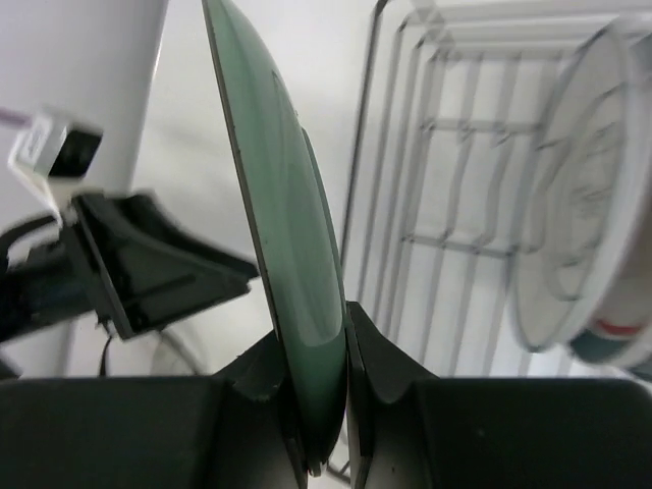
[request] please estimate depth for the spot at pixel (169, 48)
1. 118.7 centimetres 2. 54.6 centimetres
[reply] 2.
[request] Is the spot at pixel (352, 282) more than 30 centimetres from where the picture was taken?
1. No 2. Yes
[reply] 2.
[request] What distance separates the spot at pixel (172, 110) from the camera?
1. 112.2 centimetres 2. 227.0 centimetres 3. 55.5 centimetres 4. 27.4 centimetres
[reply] 3.
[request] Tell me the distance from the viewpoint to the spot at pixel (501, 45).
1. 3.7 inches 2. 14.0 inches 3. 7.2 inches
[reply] 2.
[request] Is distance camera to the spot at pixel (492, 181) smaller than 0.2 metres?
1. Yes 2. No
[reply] 2.
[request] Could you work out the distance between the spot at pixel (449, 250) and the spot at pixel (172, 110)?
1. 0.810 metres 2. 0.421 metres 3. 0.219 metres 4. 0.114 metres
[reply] 2.
